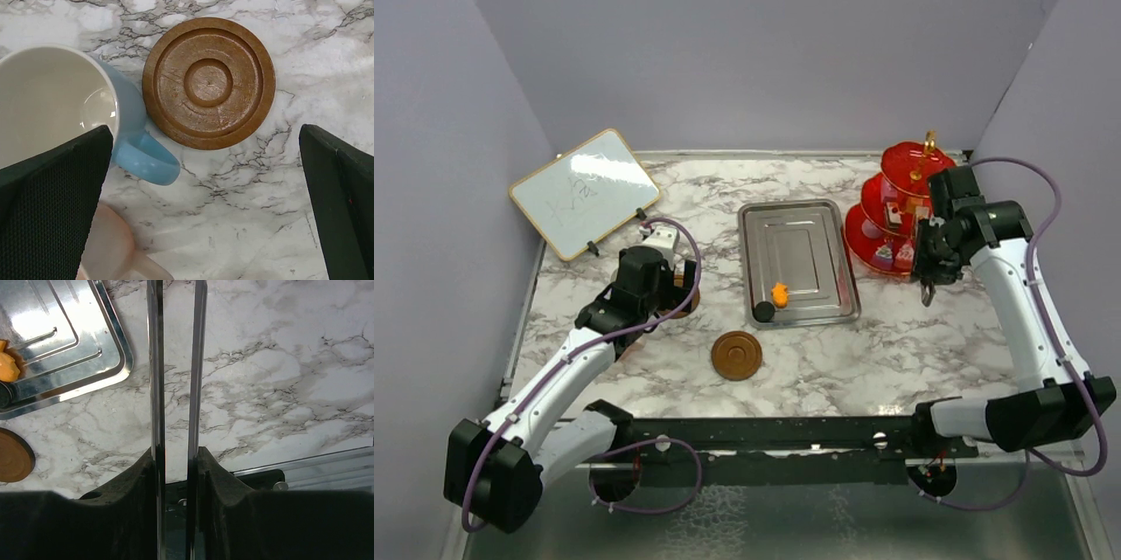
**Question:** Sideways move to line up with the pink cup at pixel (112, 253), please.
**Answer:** Left: 6.7 cm.

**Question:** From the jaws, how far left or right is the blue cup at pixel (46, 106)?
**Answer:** Left: 11.6 cm.

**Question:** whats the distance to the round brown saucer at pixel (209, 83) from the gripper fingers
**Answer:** 12.3 cm.

